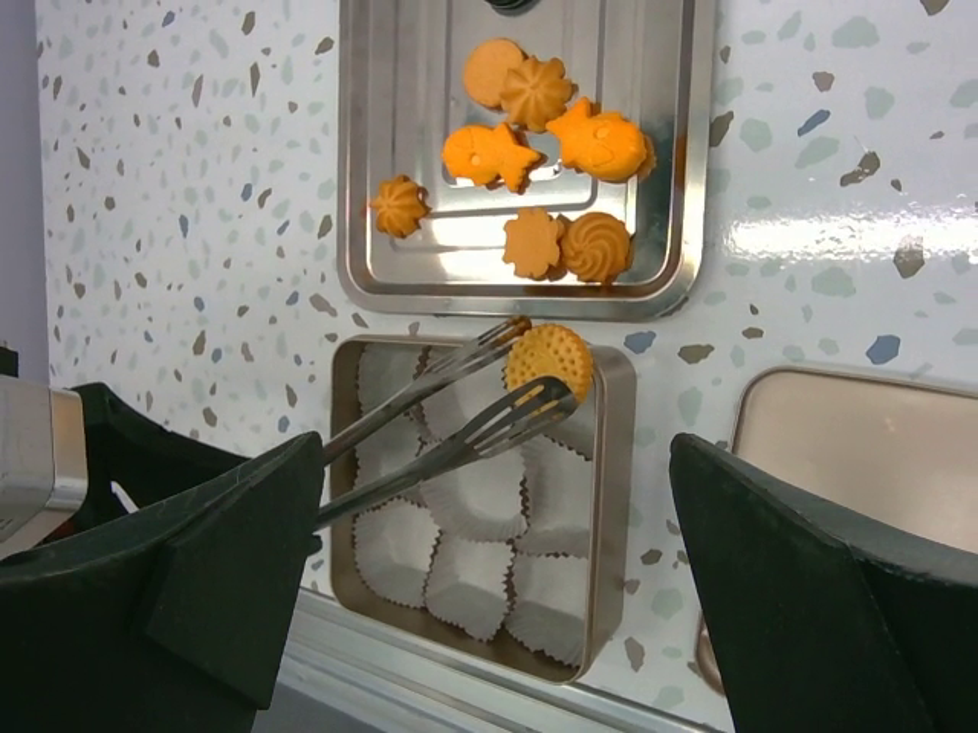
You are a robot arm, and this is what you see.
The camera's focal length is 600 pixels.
**From this vantage point, how far off is the swirl seen at <596, 248>? Answer in a sentence.**
I'd estimate 34.2cm.

**Please work out how wide the swirl seen at <596, 248> is. Answer in a sentence.**
It's about 3.8cm across.

**How far away does the fish-shaped orange cookie seen at <480, 153> sit from the point where this was shot? Tell me briefly.**
Looks like 36.9cm.

